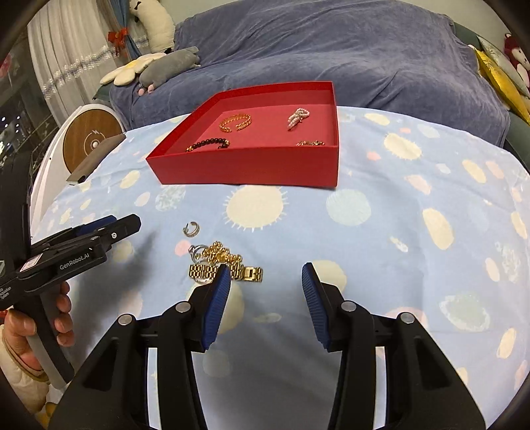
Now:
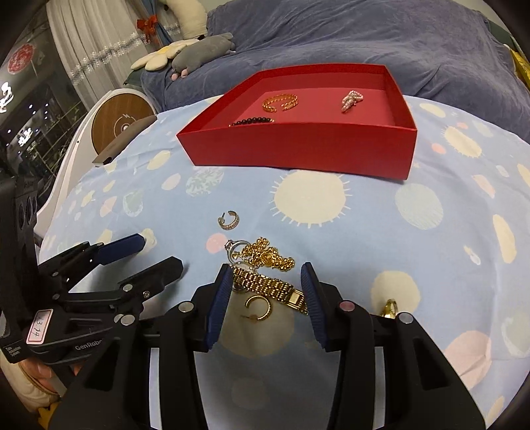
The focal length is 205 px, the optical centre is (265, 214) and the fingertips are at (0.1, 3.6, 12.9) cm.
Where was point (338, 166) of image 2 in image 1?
[278, 180]
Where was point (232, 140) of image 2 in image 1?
[192, 163]
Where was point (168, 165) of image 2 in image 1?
[138, 184]
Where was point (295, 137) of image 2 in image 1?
[240, 160]
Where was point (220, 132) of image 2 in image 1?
[182, 157]
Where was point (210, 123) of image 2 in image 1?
[174, 145]
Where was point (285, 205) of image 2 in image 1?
[234, 214]
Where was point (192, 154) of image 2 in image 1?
[159, 175]
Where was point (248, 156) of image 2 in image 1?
[205, 176]
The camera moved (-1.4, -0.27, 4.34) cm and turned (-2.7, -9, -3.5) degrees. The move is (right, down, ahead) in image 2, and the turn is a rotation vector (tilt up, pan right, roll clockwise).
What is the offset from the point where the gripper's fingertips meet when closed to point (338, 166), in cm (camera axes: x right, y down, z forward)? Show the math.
Match in image 1: (278, 180)
Lens distortion: too large to triangulate
Estimated depth ≈ 16.6 cm
Right of the camera ≈ 6.3 cm
Down from the camera ≈ -4.1 cm
From the fingertips = (right, down, depth) - fingertips = (6.3, -4.1, 16.6) - (0.1, 3.6, 12.9) = (6.2, -7.7, 3.7) cm
Between the fingers? no
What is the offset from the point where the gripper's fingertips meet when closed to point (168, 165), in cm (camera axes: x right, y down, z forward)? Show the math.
Match in image 1: (138, 184)
Lens distortion: too large to triangulate
Estimated depth ≈ 27.3 cm
Right of the camera ≈ -14.4 cm
Down from the camera ≈ -7.3 cm
From the fingertips = (right, down, depth) - fingertips = (-14.4, -7.3, 27.3) - (0.1, 3.6, 12.9) = (-14.5, -10.9, 14.4) cm
Between the fingers? no
